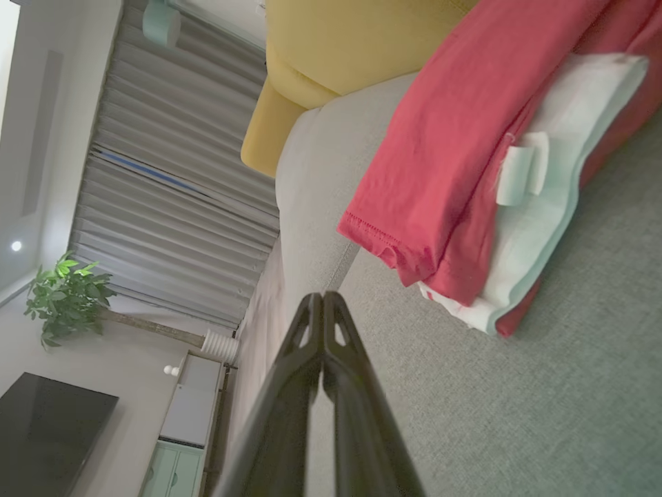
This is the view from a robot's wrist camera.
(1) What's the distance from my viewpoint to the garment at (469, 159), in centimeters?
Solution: 16.4
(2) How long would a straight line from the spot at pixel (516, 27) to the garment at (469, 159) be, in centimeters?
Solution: 7.0
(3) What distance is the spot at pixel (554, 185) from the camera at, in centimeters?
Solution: 14.5
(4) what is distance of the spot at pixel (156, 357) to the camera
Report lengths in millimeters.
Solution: 3113
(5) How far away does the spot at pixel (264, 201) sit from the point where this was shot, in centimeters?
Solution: 371.6
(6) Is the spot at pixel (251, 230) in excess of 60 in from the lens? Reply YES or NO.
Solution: YES
